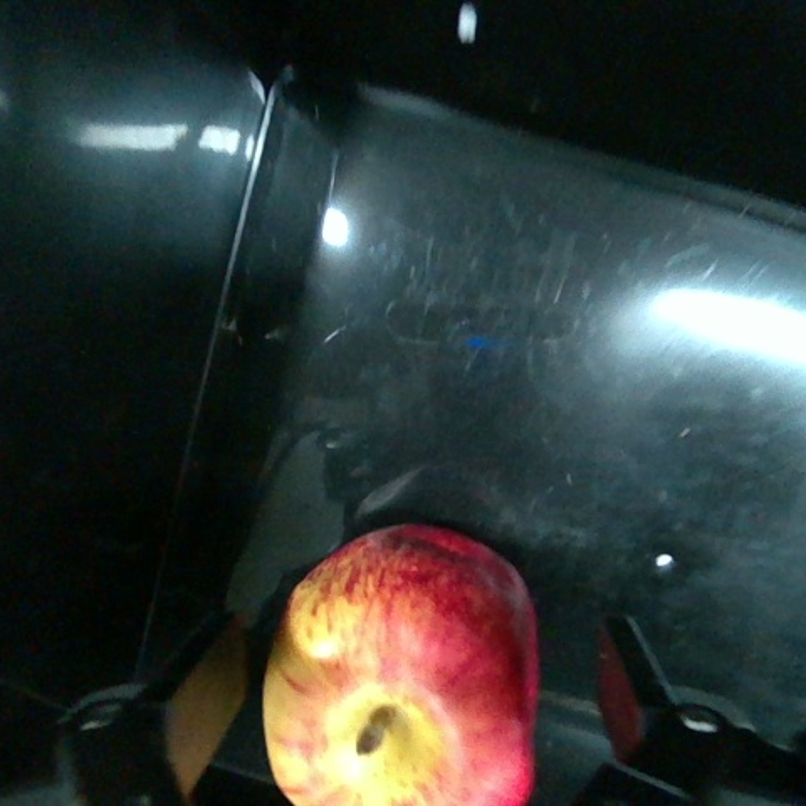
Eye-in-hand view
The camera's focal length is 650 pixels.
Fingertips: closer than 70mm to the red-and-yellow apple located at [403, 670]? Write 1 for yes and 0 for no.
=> 1
